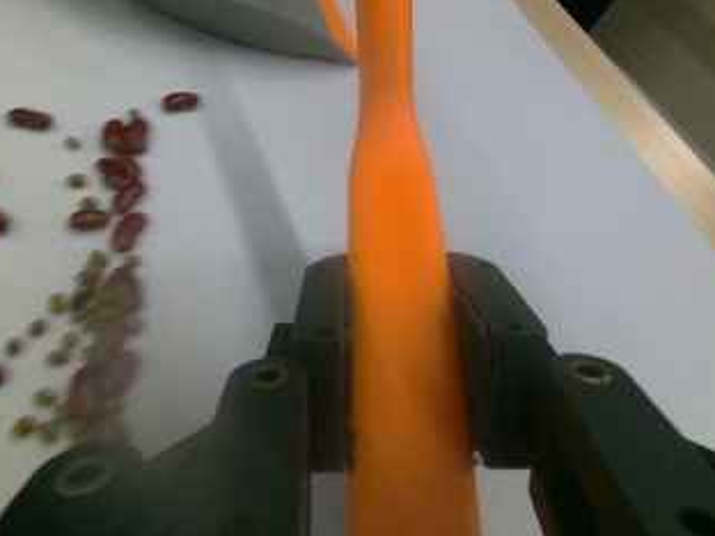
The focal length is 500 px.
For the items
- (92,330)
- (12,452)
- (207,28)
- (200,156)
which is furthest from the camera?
(207,28)

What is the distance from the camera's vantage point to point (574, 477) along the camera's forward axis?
0.062 m

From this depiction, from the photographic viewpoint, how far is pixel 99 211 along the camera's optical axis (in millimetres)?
166

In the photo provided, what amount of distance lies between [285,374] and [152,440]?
0.083 meters

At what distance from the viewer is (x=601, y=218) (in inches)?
9.74

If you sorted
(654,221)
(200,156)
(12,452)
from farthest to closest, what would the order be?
(654,221) → (200,156) → (12,452)

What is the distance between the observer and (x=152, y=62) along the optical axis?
0.724 ft

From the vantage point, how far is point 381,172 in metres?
0.094

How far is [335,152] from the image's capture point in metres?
0.221

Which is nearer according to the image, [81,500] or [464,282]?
[81,500]

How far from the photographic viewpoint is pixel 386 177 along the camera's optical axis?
3.69 inches

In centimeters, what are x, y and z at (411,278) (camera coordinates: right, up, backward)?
(1.0, -0.2, -9.0)

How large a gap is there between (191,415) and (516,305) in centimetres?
9.9

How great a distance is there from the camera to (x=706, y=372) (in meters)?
0.207

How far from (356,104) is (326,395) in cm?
19.8

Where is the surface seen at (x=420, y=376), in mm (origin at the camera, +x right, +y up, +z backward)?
(10, -18, -83)

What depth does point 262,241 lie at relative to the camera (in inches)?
7.14

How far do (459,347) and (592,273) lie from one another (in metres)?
0.159

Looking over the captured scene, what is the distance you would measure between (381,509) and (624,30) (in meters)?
1.631

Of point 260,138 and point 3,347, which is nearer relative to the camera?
point 3,347

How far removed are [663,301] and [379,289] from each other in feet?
0.626

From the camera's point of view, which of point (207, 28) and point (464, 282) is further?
point (207, 28)

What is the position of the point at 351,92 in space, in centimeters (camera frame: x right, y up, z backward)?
(-0.3, 8.8, -25.0)
